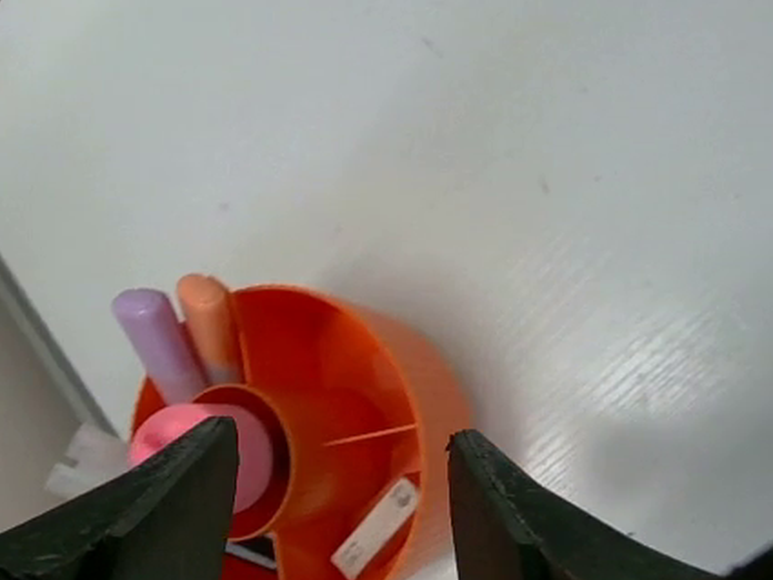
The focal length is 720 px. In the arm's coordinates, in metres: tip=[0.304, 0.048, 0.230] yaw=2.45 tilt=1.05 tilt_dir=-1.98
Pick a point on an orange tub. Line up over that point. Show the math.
Orange tub: pixel (361, 402)
Spot straight below the gripper: (556, 439)
Gap right in the image ≈ -0.086 m
Gap up in the image ≈ 0.018 m
Image right, in the arm's axes = (cos(yaw), sin(yaw)) = (cos(2.45), sin(2.45)) = (-0.770, 0.638)
Image up, in the arm's axes = (-sin(yaw), cos(yaw)) = (-0.638, -0.770)
Move = gap right · image right + gap up · image up = -0.086 · (-0.770, 0.638) + 0.018 · (-0.638, -0.770) = (0.055, -0.069) m
New position = tip + move = (0.304, 0.048) + (0.055, -0.069) = (0.359, -0.021) m
Distance to move = √(0.055² + (-0.069)²) = 0.088 m
Lined up before the move (within 0.02 m)? 0.088 ≥ 0.02, so no
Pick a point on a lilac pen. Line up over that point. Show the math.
Lilac pen: pixel (146, 315)
Spot straight below the gripper: (556, 439)
Gap right in the image ≈ -0.134 m
Gap up in the image ≈ 0.049 m
Image right, in the arm's axes = (cos(yaw), sin(yaw)) = (cos(2.45), sin(2.45)) = (-0.770, 0.638)
Image up, in the arm's axes = (-sin(yaw), cos(yaw)) = (-0.638, -0.770)
Move = gap right · image right + gap up · image up = -0.134 · (-0.770, 0.638) + 0.049 · (-0.638, -0.770) = (0.072, -0.123) m
New position = tip + move = (0.304, 0.048) + (0.072, -0.123) = (0.376, -0.075) m
Distance to move = √(0.072² + (-0.123)²) = 0.143 m
Lined up before the move (within 0.02 m)? 0.143 ≥ 0.02, so no
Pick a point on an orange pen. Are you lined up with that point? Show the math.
Orange pen: pixel (204, 297)
Spot straight below the gripper: (556, 439)
Gap right in the image ≈ -0.114 m
Gap up in the image ≈ 0.058 m
Image right, in the arm's axes = (cos(yaw), sin(yaw)) = (cos(2.45), sin(2.45)) = (-0.770, 0.638)
Image up, in the arm's axes = (-sin(yaw), cos(yaw)) = (-0.638, -0.770)
Move = gap right · image right + gap up · image up = -0.114 · (-0.770, 0.638) + 0.058 · (-0.638, -0.770) = (0.051, -0.117) m
New position = tip + move = (0.304, 0.048) + (0.051, -0.117) = (0.355, -0.069) m
Distance to move = √(0.051² + (-0.117)²) = 0.128 m
Lined up (within 0.02 m)? 0.128 ≥ 0.02, so no
